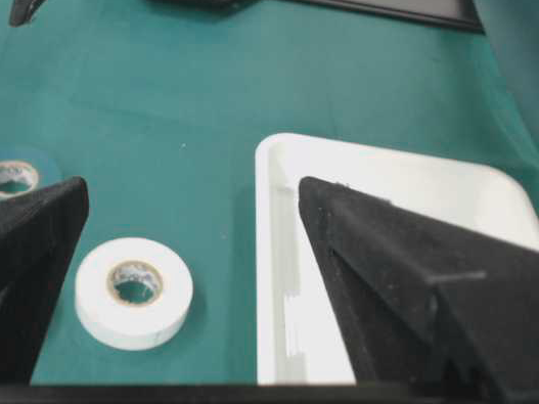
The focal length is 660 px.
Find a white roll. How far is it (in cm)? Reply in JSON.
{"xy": [126, 324], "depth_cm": 40.1}
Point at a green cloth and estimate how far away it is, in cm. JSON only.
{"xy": [153, 97], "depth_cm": 59.3}
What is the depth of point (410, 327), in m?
0.096
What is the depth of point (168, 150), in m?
0.545
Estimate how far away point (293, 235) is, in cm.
50.4
